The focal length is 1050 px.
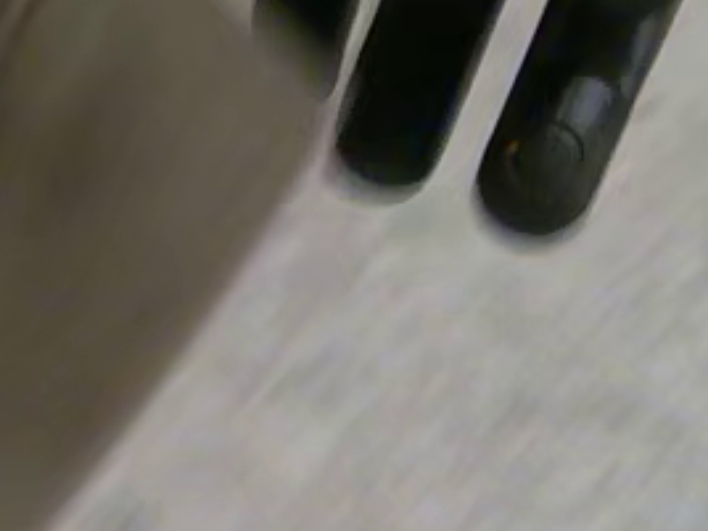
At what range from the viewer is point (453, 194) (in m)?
0.526

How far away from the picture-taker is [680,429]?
1.702ft

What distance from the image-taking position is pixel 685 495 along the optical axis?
518 millimetres

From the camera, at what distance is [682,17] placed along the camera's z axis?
1.712ft

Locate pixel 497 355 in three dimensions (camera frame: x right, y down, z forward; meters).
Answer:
(0.068, 0.043, 0.523)

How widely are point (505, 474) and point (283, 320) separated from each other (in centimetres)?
13.0

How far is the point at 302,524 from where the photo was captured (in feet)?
1.726

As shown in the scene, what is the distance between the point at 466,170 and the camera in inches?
20.69

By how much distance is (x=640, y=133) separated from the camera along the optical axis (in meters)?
0.522

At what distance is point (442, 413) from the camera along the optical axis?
1.720 feet

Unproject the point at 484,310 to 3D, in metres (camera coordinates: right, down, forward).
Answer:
(0.062, 0.022, 0.524)

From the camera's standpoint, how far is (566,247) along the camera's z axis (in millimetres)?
523

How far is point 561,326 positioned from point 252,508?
17.7 centimetres

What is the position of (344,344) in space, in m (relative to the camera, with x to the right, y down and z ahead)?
(-0.006, 0.039, 0.527)
